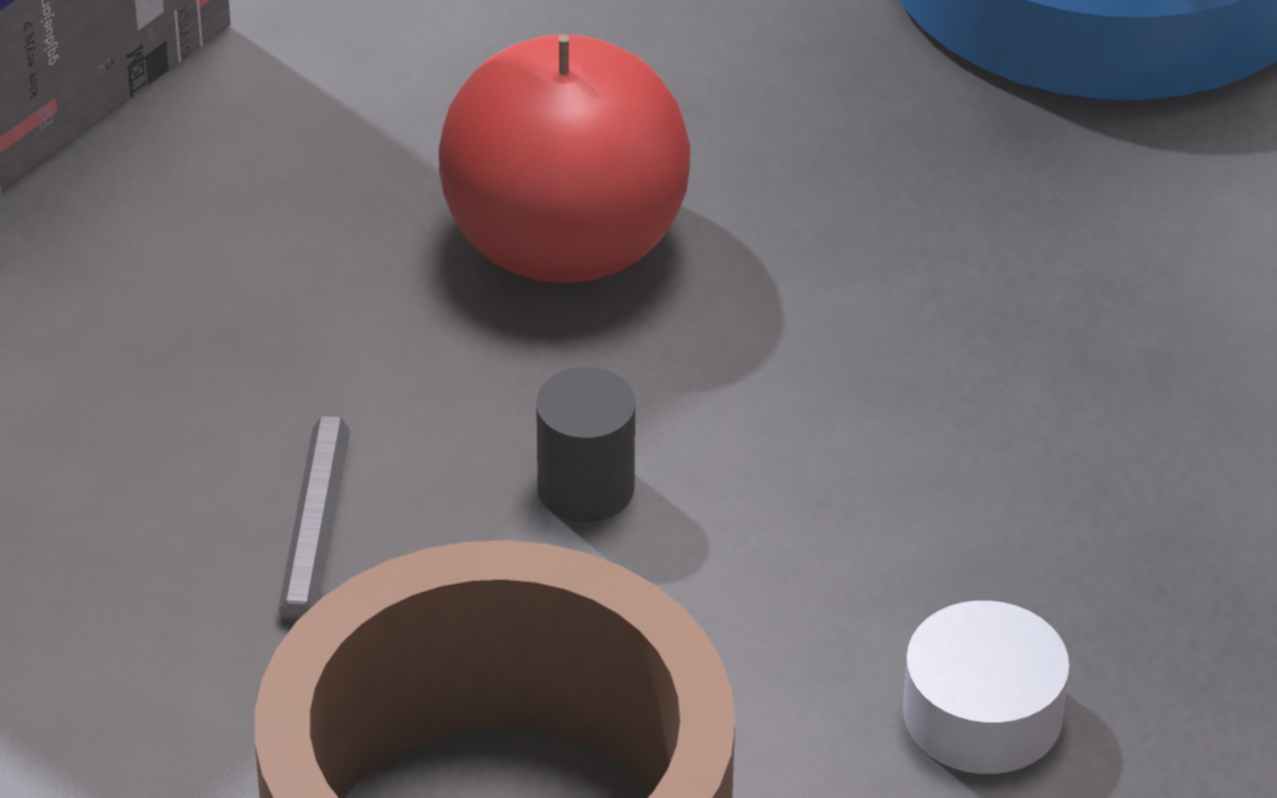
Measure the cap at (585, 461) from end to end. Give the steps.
Actual size ≈ 3.5 cm
Edge pixels: (585, 367), (585, 521)
Size in pixels = 521 − 367 = 154 px
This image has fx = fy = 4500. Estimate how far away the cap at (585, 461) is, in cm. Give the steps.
Depth = focal length × actual size / size in pixels = 4500 × 3.5 / 154 = 102.3 cm
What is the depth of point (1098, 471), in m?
1.037
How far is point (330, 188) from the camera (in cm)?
110.3
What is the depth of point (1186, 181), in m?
1.107
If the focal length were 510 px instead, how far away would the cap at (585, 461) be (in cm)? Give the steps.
Depth = focal length × actual size / size in pixels = 510 × 3.5 / 154 = 11.6 cm
